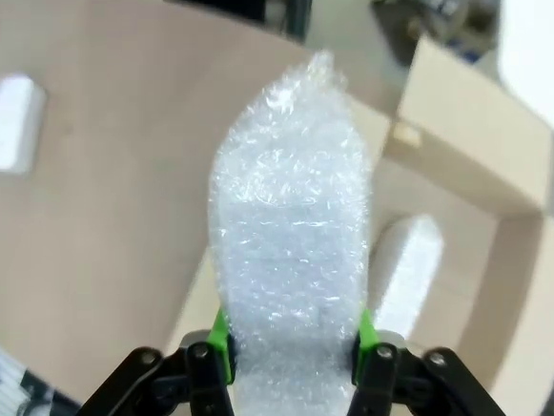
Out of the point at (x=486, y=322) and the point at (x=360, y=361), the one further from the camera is the point at (x=486, y=322).
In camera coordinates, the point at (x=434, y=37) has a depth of 142.8 centimetres.
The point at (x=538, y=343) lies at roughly 33.4 centimetres from the camera.
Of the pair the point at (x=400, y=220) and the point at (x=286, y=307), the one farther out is the point at (x=400, y=220).
